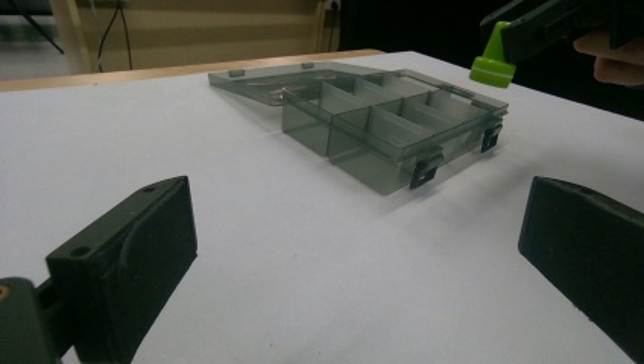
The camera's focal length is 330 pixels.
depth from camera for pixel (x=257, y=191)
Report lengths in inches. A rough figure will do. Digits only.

9

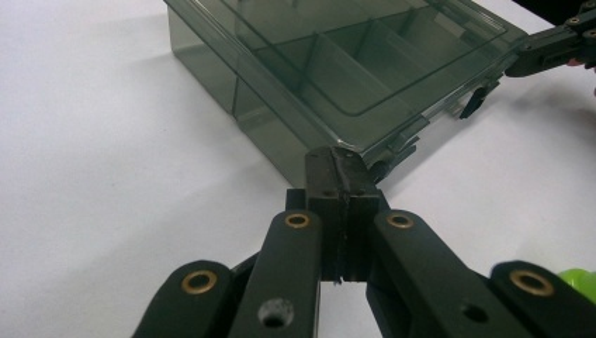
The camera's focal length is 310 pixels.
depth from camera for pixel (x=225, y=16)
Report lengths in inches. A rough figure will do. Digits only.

5

